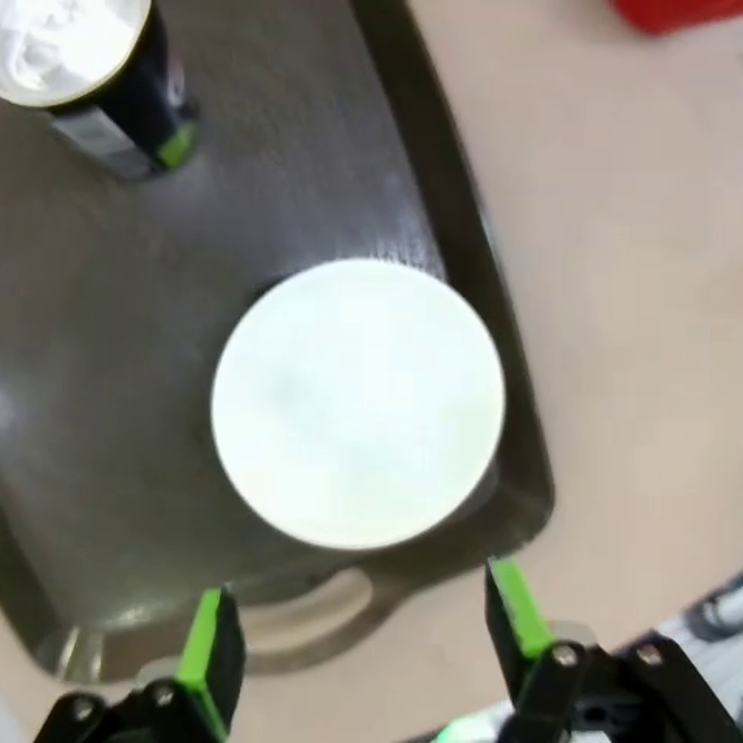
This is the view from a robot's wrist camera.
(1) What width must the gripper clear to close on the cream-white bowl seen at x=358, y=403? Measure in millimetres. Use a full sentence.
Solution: The true width of the cream-white bowl seen at x=358, y=403 is 113 mm.
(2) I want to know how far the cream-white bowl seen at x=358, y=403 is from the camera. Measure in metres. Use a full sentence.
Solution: Measured from the camera, the cream-white bowl seen at x=358, y=403 is 0.21 m away.
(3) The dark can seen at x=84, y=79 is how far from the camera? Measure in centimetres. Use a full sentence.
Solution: The dark can seen at x=84, y=79 sits 12 cm from the camera.
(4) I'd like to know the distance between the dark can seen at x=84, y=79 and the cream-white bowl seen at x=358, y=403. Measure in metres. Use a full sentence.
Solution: The actual distance between the dark can seen at x=84, y=79 and the cream-white bowl seen at x=358, y=403 is close to 0.14 m.
